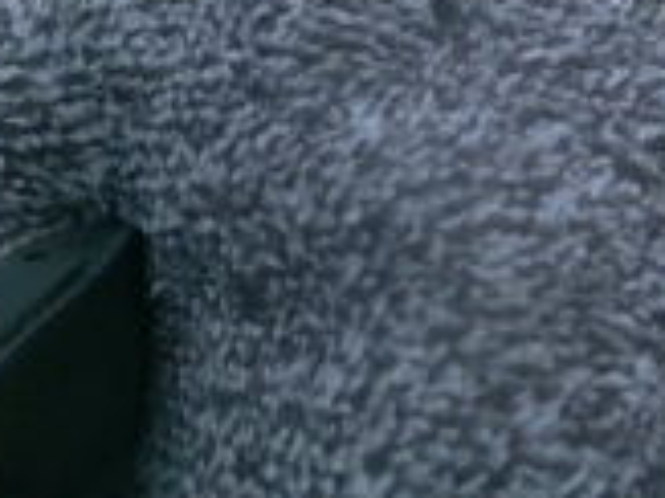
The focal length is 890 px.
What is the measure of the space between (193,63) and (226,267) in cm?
2.0

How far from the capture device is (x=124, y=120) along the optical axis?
0.087 metres

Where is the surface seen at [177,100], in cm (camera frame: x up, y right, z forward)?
(1.4, -1.4, 8.6)

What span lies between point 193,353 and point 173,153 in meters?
0.019

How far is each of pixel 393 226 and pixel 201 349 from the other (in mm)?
22

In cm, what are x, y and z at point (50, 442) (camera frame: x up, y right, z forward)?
(-1.5, -2.1, 7.4)

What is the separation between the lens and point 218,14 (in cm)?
8.7

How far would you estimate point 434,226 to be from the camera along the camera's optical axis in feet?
0.255

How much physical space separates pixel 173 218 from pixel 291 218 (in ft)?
0.039

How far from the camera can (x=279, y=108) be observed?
84 millimetres

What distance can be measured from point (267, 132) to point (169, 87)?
0.010 m

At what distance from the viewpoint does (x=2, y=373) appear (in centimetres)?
6.9

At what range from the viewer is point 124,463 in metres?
0.085

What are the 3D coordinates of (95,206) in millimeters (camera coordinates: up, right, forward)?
(4, -22, 91)

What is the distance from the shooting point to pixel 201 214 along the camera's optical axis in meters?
0.085

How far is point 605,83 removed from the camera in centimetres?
8.6

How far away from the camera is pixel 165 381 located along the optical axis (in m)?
0.088
